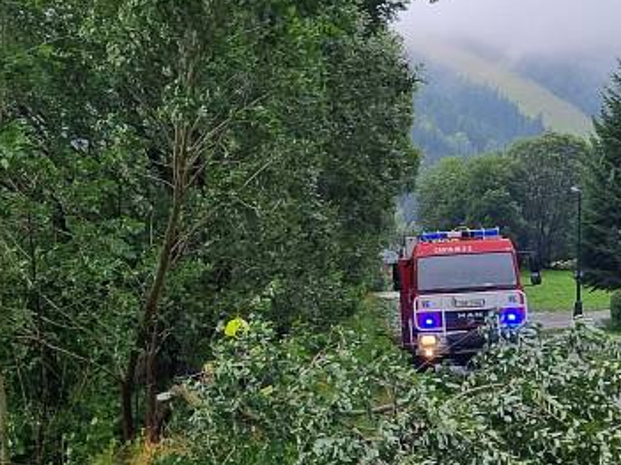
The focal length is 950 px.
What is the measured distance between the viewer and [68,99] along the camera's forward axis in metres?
11.3

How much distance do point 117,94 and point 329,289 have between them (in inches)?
227

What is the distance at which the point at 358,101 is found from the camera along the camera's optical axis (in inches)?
831

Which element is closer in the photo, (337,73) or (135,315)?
(135,315)

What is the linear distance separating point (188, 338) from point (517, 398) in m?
6.14

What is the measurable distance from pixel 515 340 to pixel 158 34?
14.8 ft

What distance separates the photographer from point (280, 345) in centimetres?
848

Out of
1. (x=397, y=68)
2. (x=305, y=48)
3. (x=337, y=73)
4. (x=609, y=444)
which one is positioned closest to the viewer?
(x=609, y=444)

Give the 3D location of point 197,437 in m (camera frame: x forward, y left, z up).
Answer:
(8.33, 0.99, -1.80)

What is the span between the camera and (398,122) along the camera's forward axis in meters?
22.7

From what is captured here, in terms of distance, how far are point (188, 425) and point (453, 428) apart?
337 centimetres

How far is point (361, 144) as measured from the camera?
2158 centimetres

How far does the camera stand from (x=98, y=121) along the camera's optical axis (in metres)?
10.8

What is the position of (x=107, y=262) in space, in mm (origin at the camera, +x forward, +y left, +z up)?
(9945, 2123, -314)

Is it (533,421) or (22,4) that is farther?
(22,4)

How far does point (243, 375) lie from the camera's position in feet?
26.3

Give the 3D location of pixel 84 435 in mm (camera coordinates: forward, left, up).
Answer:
(10431, 2478, -2230)

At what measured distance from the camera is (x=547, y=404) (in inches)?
247

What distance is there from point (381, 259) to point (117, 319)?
65.0 feet

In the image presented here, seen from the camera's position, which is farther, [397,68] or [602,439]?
[397,68]

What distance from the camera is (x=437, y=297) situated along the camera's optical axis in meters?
19.8

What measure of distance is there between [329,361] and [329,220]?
874cm

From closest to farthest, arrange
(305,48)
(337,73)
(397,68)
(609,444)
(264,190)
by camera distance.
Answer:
1. (609,444)
2. (305,48)
3. (264,190)
4. (337,73)
5. (397,68)
